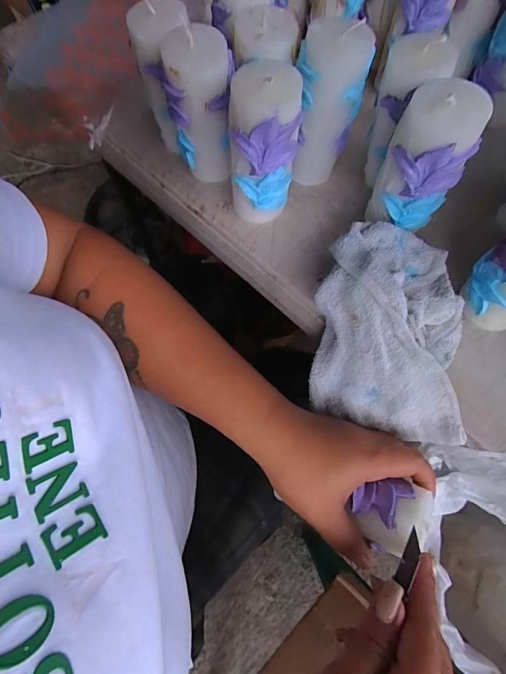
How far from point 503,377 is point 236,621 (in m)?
0.857

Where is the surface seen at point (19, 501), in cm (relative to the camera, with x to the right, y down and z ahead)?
(-9.5, 6.7, 14.5)

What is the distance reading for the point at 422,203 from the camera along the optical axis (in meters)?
0.261

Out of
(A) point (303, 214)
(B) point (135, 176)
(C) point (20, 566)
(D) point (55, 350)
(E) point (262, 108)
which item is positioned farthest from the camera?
(B) point (135, 176)

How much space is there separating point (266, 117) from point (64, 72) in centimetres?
34.2

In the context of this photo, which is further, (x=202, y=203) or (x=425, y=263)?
(x=202, y=203)

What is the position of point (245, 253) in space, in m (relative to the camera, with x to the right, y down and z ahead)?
(-0.006, -0.075, 0.318)

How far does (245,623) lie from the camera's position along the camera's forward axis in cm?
81.0

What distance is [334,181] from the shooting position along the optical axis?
33.9 cm

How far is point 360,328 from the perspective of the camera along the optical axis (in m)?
0.241

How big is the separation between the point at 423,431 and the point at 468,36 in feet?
1.225

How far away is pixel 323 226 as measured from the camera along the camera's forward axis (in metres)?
0.318

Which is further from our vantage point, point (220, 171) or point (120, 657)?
point (220, 171)

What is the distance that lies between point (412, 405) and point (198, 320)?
16.5 centimetres

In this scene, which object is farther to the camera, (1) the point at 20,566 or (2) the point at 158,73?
(2) the point at 158,73

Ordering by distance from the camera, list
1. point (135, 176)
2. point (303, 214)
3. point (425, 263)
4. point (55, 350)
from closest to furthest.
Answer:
point (55, 350), point (425, 263), point (303, 214), point (135, 176)

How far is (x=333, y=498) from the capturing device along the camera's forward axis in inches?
9.19

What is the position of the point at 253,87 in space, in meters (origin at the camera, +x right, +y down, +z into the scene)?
(0.001, -0.159, 0.227)

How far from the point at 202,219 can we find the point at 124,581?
283 mm

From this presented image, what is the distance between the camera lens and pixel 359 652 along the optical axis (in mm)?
183

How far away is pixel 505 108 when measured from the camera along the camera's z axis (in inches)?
13.71

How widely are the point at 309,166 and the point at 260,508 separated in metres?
0.329

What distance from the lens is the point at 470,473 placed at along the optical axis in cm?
26.6
